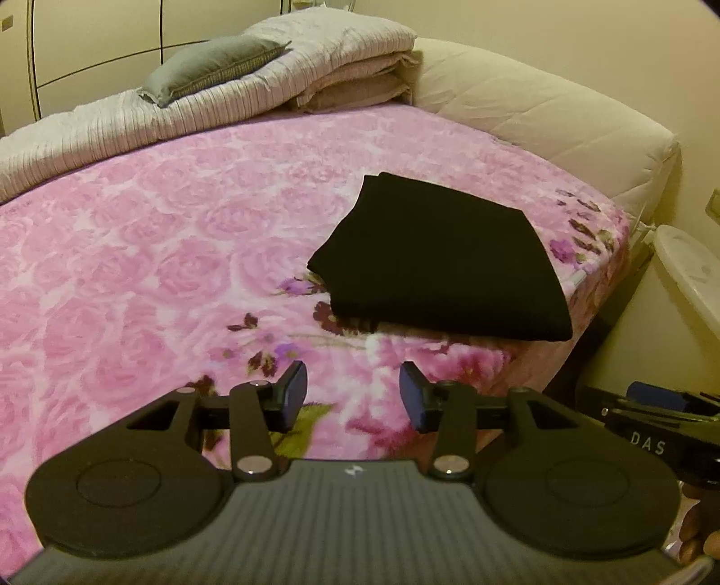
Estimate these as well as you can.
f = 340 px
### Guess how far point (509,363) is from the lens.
Estimated at 30.0 centimetres.

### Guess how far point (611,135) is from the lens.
Estimated at 60.0 centimetres.

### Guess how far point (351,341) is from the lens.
Estimated at 28.2 centimetres.

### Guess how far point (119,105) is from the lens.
Estimated at 61.4 centimetres.

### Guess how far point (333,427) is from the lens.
Estimated at 22.3 centimetres.

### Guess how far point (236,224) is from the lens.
Estimated at 41.2 centimetres.

